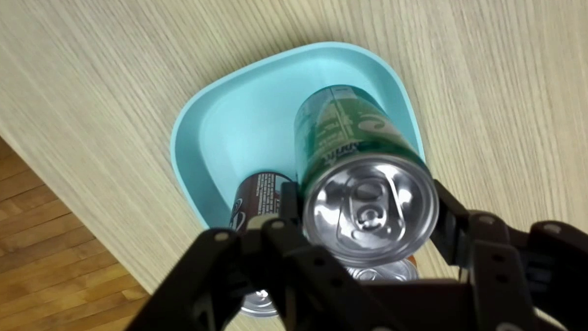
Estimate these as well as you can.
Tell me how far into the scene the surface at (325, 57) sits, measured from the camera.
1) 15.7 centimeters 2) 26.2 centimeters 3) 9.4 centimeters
2
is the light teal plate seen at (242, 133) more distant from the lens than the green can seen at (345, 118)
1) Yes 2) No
1
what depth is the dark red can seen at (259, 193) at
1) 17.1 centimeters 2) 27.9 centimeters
2
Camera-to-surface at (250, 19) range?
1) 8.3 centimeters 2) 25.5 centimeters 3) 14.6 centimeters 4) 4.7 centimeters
2
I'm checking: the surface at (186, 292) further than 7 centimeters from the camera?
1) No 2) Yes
2
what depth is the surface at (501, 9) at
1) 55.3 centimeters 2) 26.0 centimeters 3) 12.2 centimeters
2
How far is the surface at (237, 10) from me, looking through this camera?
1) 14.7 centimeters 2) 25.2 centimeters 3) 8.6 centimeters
2
